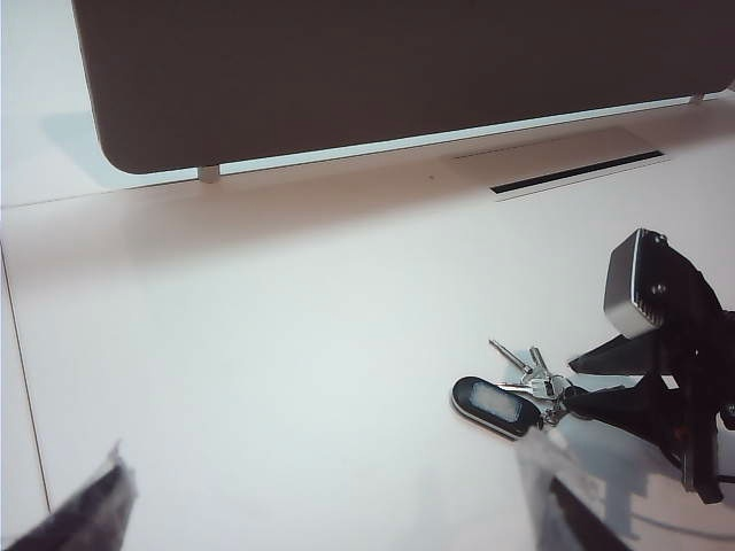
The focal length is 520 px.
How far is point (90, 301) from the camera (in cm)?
42.2
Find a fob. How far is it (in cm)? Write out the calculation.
Position in the image: (496, 408)
Edges: (453, 388), (533, 425)
Span in the image = √((533 - 453)² + (425 - 388)²) = 88 px
True span ≈ 6.3 cm
Distance from the camera = focal length × true span / span in the image = 520 × 6.3 / 88 = 37.2 cm
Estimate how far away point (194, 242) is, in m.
0.497
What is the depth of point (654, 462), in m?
0.389
